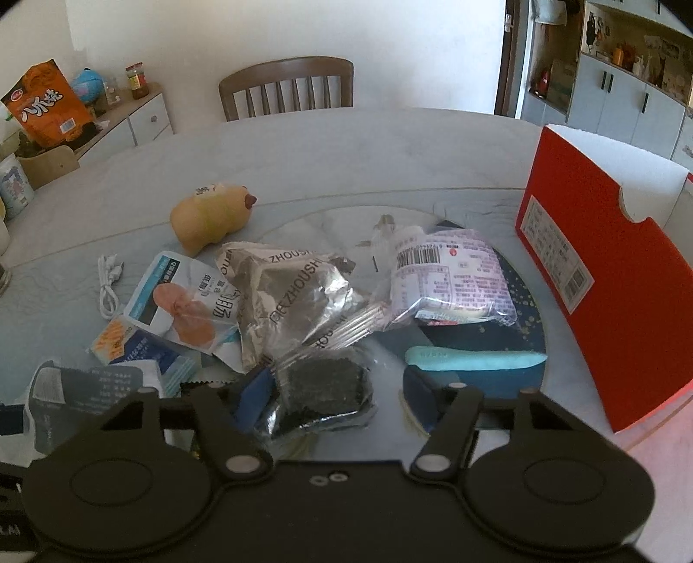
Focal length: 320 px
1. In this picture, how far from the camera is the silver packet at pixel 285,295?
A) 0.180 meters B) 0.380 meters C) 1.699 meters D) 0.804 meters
A
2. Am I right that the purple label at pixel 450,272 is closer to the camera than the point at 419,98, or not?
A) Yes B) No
A
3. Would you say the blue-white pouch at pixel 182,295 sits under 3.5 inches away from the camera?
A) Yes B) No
B
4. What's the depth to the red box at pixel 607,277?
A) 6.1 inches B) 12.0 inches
A
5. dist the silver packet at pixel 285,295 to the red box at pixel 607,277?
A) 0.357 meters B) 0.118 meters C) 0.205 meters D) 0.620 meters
C
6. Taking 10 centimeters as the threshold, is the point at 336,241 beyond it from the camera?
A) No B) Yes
B
